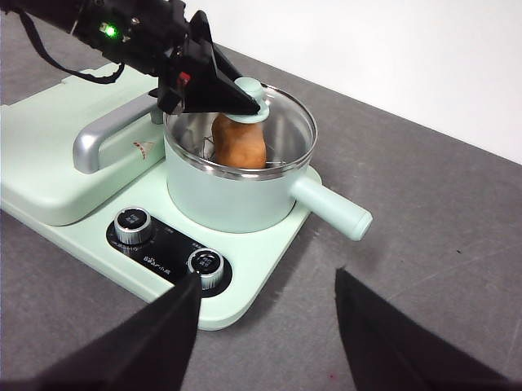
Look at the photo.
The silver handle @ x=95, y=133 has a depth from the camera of 355 mm.
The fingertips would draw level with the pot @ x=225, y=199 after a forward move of 226 mm.
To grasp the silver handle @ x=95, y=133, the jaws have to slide left.
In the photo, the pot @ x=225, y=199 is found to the left of the gripper.
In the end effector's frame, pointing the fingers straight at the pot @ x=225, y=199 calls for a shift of 41 mm left and 61 mm down.
